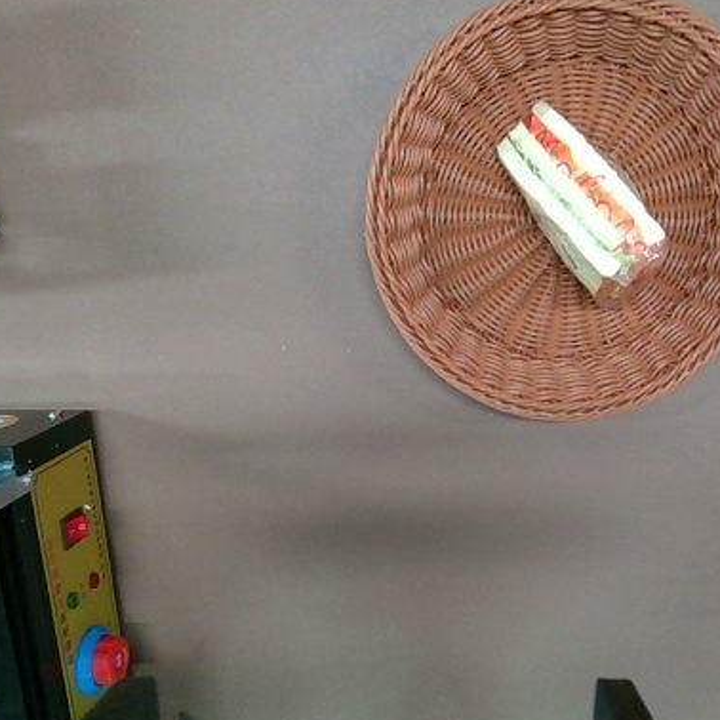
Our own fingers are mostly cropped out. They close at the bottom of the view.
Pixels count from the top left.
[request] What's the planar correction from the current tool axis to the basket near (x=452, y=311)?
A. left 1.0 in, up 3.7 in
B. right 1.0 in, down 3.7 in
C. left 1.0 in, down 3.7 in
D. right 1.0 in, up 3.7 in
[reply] D.
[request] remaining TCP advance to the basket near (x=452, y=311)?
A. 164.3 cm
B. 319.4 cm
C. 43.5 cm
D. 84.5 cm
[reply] C.
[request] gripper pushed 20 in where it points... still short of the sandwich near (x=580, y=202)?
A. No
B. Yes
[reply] A.
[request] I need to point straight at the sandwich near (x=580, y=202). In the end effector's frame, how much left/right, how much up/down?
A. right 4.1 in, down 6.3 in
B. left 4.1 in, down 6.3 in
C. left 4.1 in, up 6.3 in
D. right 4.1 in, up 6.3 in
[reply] D.
